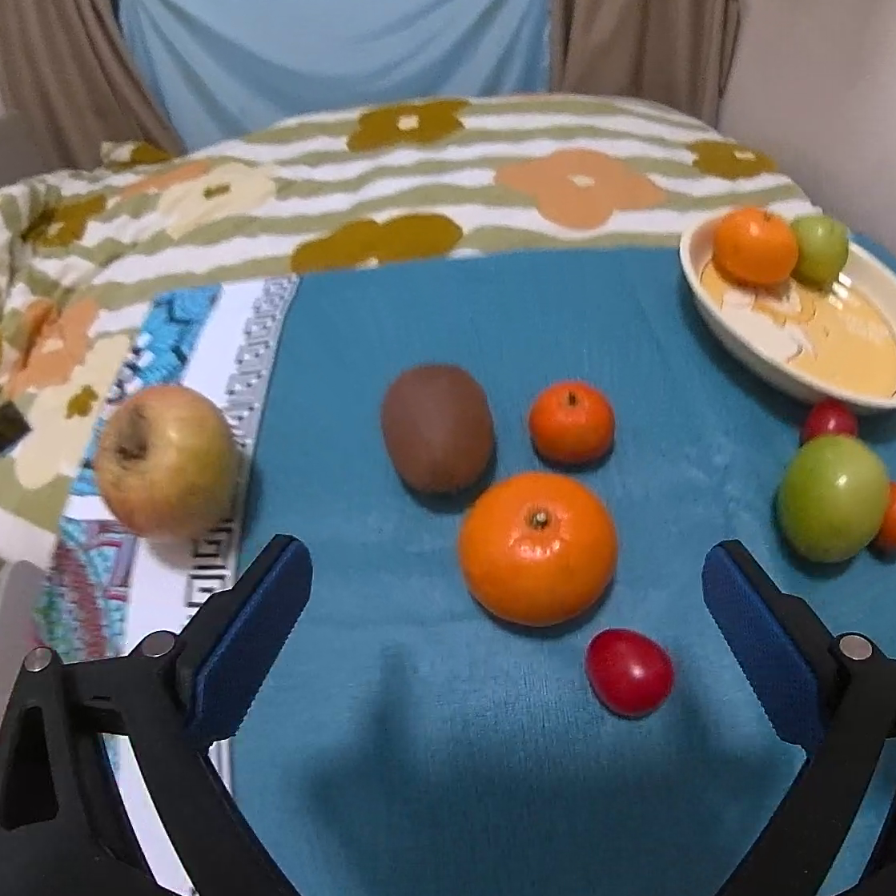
Question: Suppose the image were accidentally flipped horizontally. Would the red plum then show up to the left or right of the kiwi?
Answer: left

Question: Starting at the kiwi in the picture, which direction, right or left, leads horizontally to the red plum?
Answer: right

Question: Which image direction, left or right, takes a centred tool away from the yellowish apple?
Answer: right

Question: Which direction, right or left, would you tug the yellowish apple to get it farther from the middle of the image?
Answer: left

Question: If told to leave out the wider object, which of the yellowish apple or the red plum would you keep?
Answer: the red plum

